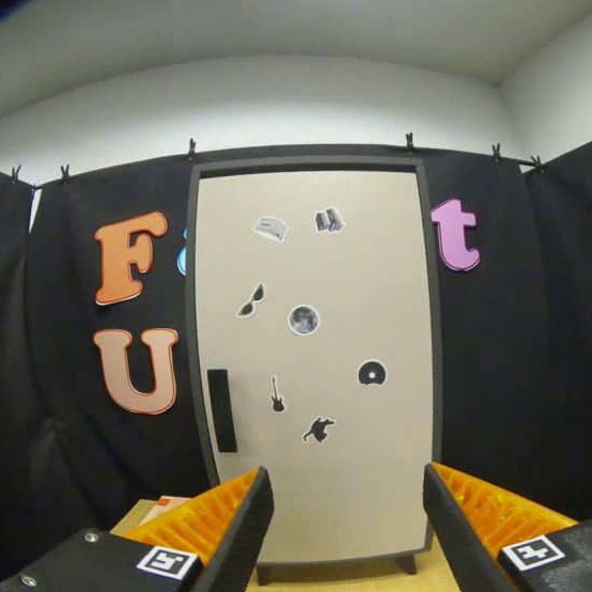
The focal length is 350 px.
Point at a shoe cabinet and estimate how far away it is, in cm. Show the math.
Location: (314, 355)
Endpoints: (197, 360), (440, 360)
Size in pixels = 440 - 197 = 243 px
True size: about 32.0 cm
Distance from the camera = focal length * true size / size in pixels = 350 * 32.0 / 243 = 46.1 cm
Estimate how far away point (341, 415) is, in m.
0.443
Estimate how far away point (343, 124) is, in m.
1.138
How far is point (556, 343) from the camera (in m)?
1.014
